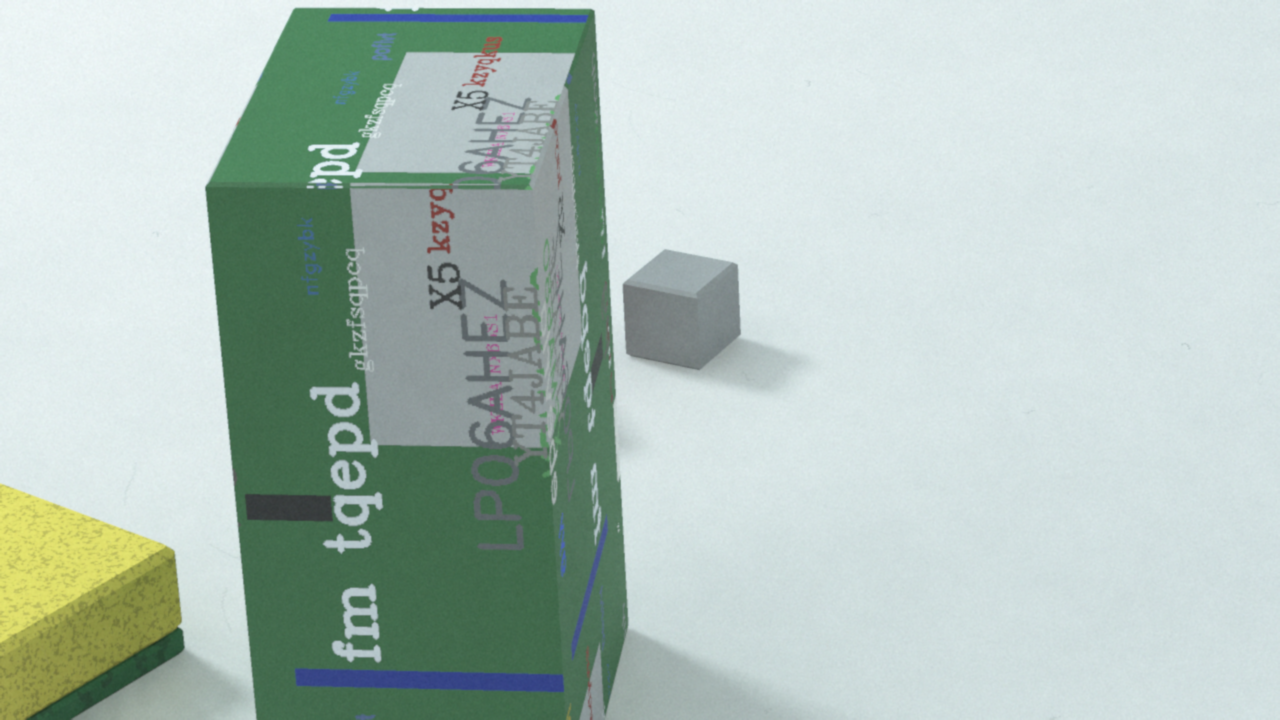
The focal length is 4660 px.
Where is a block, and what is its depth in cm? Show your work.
Pixel: (681, 309)
Edge pixels: (623, 298), (739, 320)
Size in pixels = √((739 − 623)² + (320 − 298)²) = 118 px
Physical size ≈ 3.2 cm
Distance from the camera = focal length × physical size ÷ size in pixels = 4660 × 3.2 ÷ 118 = 126.4 cm
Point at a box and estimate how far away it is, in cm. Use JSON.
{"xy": [423, 368], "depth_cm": 94.7}
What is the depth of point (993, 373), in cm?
118.4
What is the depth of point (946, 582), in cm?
108.9
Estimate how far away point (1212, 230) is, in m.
1.25
